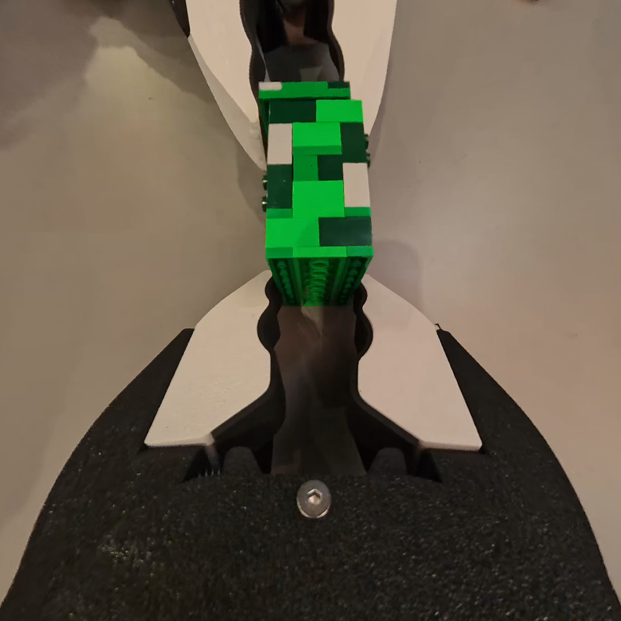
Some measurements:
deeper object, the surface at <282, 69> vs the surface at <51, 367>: surface at <282, 69>
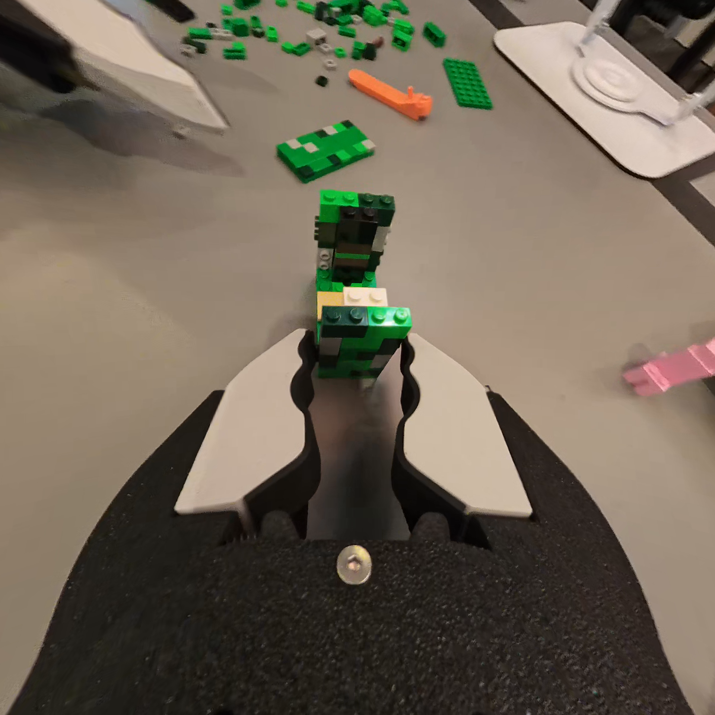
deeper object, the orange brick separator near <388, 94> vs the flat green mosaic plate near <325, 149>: orange brick separator
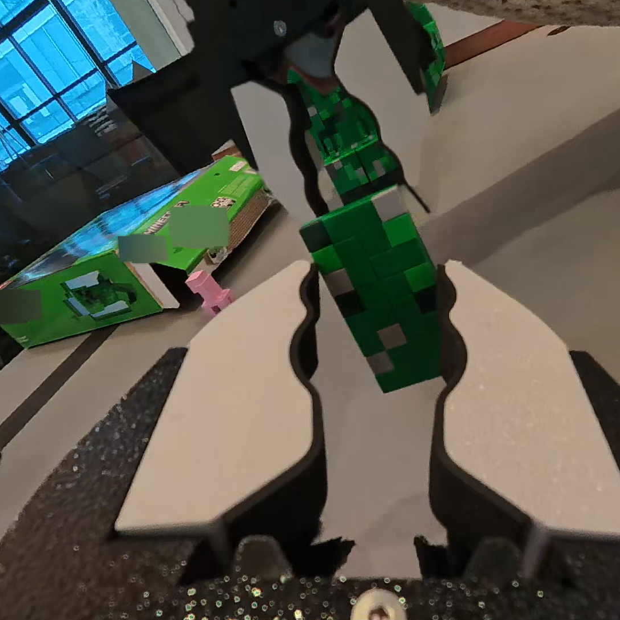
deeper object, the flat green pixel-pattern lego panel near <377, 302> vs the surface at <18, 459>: surface at <18, 459>
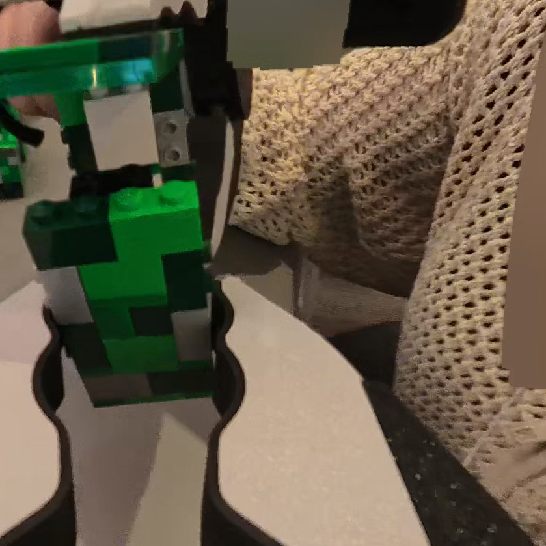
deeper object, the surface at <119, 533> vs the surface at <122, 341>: surface at <119, 533>
